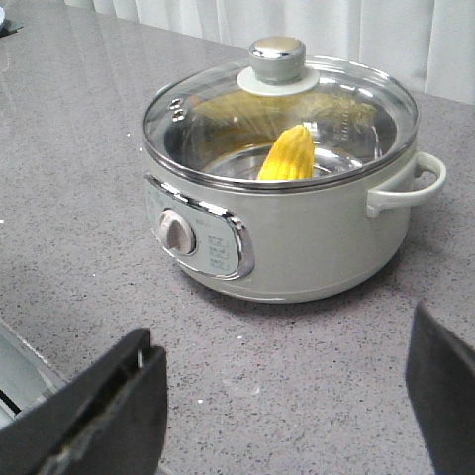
Of the silver knob located at 275,56 and the pot located at 280,241, which do my fingertips lie closer to?
Answer:
pot
What planar move lines the claw up with the lid located at 271,94, no forward motion? Use inches.
Answer:
left: 0.3 / up: 1.3
The corn located at 289,160: nearer than 6 in to the end effector's fingertips?
Answer:
no
The lid located at 271,94 — how far ahead of the fingertips along the approach axis? Use inches.
Answer:
11.9
